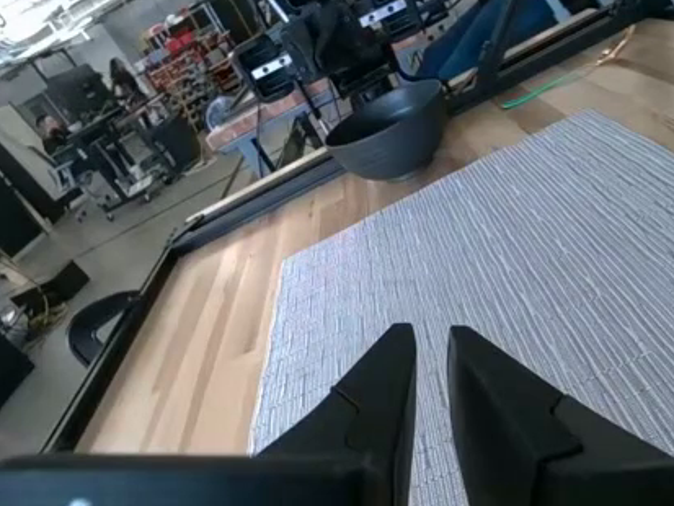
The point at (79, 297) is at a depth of 147.2 inches.
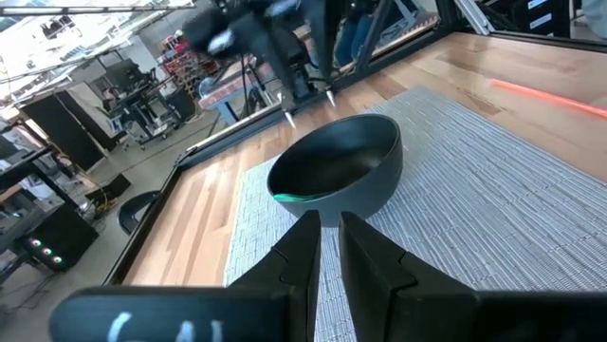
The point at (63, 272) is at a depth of 120.8 inches.
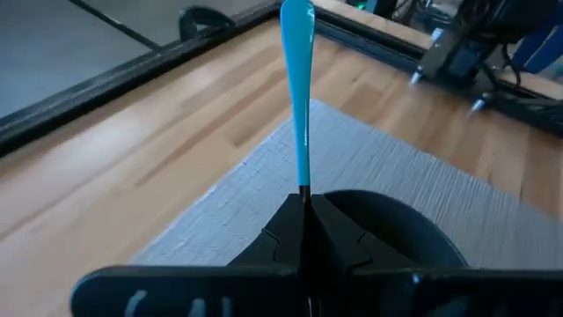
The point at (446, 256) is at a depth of 8.6 inches.
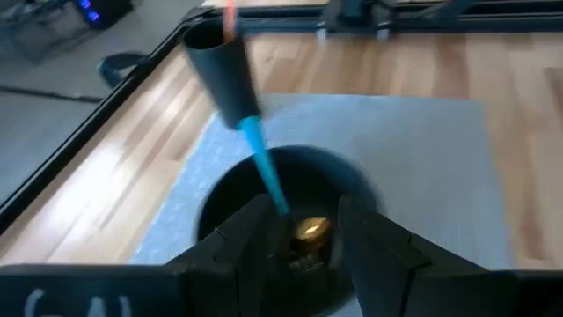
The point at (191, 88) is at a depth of 19.7 inches.
